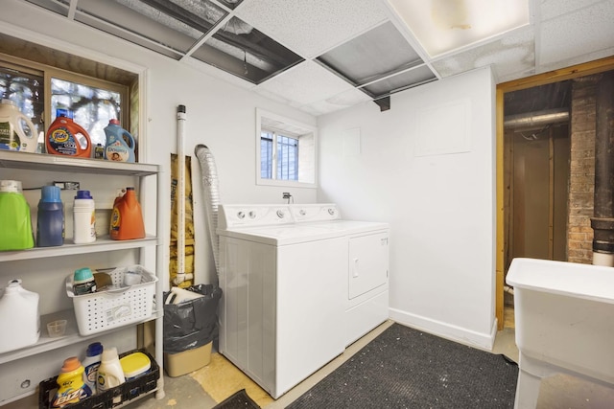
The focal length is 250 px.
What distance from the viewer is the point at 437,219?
225 centimetres

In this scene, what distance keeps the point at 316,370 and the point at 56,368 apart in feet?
5.18

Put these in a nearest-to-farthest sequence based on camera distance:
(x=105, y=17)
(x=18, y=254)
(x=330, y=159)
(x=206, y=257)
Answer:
(x=18, y=254) < (x=105, y=17) < (x=206, y=257) < (x=330, y=159)

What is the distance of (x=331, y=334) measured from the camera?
1.81 metres

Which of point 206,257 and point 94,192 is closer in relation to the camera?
point 94,192

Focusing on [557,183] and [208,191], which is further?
[557,183]

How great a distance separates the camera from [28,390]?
4.64 feet

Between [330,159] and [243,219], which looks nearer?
[243,219]

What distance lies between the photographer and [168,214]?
1925mm

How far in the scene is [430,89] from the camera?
2.28 m

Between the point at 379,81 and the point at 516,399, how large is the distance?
7.69ft

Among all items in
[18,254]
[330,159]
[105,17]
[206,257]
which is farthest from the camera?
[330,159]

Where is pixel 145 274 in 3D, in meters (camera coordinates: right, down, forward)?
(-1.02, 0.44, 1.58)

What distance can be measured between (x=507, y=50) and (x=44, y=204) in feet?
9.66

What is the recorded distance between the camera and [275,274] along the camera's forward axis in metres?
1.46

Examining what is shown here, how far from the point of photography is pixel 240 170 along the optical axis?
2.37 m

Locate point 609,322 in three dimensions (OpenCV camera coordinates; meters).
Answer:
(1.14, 0.45, 0.95)

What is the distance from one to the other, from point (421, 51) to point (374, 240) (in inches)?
59.1

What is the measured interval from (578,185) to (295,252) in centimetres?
314

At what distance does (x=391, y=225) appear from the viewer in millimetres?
2520

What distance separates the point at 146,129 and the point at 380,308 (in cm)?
243

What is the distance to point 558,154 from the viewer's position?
135 inches

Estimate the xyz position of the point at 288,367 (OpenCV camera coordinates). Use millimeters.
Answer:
(-114, 995, 1532)
